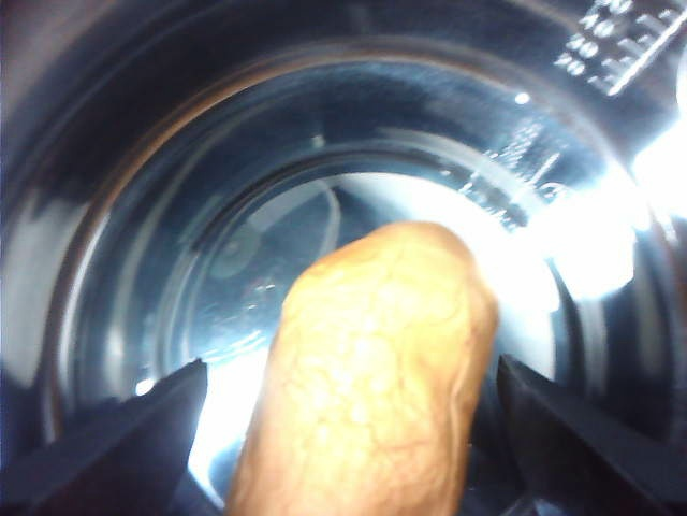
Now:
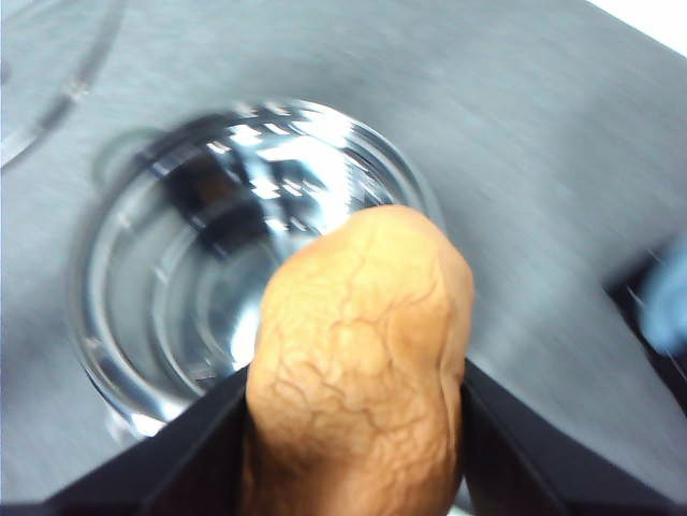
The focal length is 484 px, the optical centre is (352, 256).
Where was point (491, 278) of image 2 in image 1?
out of view
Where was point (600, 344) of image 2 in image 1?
out of view
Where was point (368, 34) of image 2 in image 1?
out of view
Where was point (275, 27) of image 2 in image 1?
out of view
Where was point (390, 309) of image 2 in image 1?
moved
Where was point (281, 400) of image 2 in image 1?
moved
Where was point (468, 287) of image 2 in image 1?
moved
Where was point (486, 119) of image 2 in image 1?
out of view
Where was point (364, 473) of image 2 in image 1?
moved
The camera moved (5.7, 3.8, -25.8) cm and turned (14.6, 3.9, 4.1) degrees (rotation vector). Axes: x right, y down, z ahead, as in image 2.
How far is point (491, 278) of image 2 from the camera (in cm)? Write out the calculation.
Same point in image 1: out of view, so can't triangulate
Estimated depth ≈ 43.9 cm
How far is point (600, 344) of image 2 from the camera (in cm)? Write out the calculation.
Same point in image 1: out of view, so can't triangulate
Estimated depth ≈ 41.3 cm
